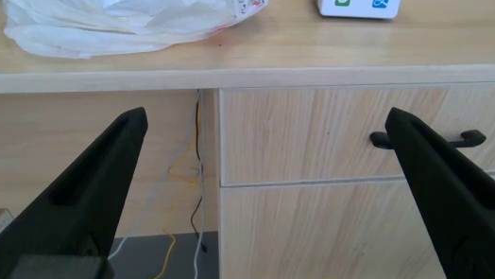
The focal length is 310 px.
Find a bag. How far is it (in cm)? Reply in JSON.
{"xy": [110, 4], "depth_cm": 30.0}
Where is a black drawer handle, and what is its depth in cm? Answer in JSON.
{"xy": [474, 138], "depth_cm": 35.1}
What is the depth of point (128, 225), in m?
1.16
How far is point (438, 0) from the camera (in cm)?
45.7
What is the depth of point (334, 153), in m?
0.37
